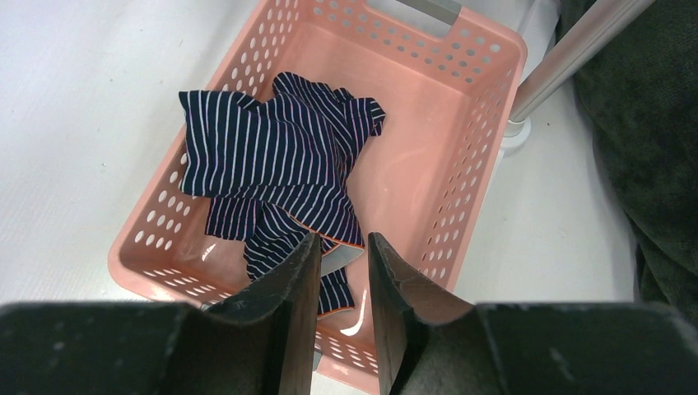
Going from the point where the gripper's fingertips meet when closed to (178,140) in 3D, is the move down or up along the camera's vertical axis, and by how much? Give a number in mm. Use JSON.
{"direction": "up", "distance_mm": 55}

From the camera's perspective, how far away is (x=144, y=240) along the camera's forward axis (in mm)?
236

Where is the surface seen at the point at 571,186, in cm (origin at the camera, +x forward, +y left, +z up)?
(36.3, -23.1, 1.3)

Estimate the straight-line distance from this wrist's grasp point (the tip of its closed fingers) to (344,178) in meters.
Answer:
0.135

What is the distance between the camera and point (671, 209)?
0.288m

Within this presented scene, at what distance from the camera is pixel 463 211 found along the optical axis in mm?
267

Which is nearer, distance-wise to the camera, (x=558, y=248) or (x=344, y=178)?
(x=344, y=178)

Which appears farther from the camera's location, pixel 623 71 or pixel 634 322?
pixel 623 71

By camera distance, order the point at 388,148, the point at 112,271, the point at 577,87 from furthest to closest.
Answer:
the point at 577,87 > the point at 388,148 > the point at 112,271

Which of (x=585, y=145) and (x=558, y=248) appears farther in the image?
(x=585, y=145)

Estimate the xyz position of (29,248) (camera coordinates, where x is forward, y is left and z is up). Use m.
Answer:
(0.282, 0.254, -0.039)

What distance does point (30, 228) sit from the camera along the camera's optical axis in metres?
0.286

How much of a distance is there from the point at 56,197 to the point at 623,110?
48.9 cm

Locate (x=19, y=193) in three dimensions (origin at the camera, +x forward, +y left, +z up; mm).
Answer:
(290, 270, 4)

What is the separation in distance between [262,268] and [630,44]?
346mm

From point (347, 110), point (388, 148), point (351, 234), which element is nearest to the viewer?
point (351, 234)

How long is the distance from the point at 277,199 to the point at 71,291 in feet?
0.600

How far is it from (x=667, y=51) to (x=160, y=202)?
1.253 ft

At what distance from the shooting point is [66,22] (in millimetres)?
329

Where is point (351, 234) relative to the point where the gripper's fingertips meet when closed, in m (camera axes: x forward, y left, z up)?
(0.130, -0.005, -0.012)

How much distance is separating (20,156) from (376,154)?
1.000 feet

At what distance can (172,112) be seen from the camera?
0.323 meters

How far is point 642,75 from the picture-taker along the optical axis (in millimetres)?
284

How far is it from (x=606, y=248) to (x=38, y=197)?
20.46 inches

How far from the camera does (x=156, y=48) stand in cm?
33.5

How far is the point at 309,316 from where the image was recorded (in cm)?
10.8

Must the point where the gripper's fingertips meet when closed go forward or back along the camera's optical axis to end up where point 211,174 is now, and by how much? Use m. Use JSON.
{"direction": "forward", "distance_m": 0.081}
